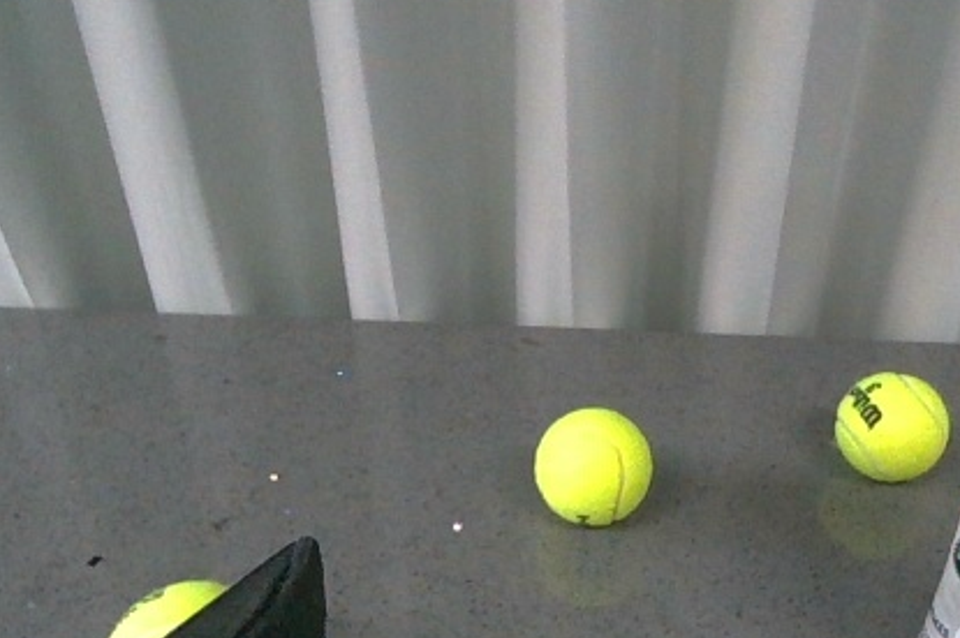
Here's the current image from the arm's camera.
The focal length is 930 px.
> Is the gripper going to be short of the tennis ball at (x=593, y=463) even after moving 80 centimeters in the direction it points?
nope
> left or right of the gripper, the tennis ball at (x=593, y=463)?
left
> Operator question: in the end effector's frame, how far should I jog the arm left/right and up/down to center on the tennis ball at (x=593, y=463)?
1.7 centimeters left; 22.0 centimeters down
